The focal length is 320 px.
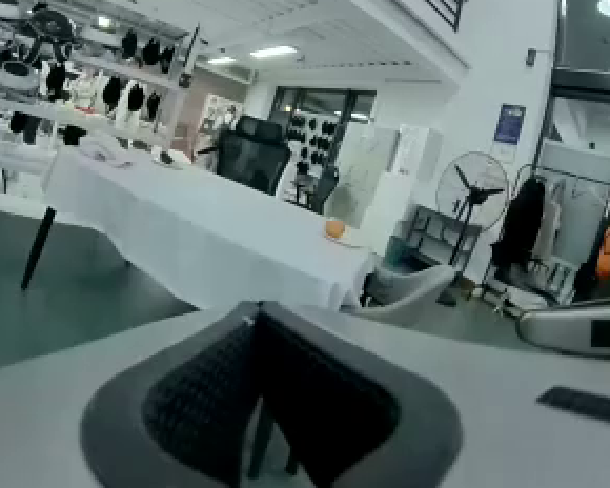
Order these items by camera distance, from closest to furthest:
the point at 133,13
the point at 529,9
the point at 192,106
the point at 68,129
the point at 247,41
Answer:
1. the point at 133,13
2. the point at 68,129
3. the point at 529,9
4. the point at 247,41
5. the point at 192,106

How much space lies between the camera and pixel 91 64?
1428 millimetres

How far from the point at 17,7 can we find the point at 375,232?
4.08m

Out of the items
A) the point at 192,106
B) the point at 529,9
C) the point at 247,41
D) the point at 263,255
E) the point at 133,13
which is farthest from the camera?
the point at 192,106

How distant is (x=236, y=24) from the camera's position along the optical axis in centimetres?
381.9

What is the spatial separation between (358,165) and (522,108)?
2125 mm

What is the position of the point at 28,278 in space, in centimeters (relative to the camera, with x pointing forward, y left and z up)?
(113.4, 120.2, -23.5)

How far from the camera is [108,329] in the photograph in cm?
123.7

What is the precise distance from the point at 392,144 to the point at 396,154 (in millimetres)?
144

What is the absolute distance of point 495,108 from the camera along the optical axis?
325.1 centimetres

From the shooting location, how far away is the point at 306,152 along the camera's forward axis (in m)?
5.44

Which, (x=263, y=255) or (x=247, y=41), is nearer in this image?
(x=263, y=255)

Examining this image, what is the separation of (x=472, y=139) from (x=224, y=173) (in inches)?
119.07

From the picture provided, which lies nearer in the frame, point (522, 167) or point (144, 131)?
point (144, 131)

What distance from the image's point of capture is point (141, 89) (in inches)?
84.33

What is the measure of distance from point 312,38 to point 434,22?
5.891 ft

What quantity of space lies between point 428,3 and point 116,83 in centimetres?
345.9

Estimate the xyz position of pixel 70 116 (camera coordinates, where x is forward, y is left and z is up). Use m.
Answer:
(1.587, 1.519, 0.752)

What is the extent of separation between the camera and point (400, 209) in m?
3.75

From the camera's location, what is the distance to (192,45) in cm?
172.0

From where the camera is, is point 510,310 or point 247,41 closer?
point 510,310

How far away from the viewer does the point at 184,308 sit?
1620 millimetres

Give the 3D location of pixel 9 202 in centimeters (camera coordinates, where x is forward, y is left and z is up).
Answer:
(172.3, 212.4, 15.9)
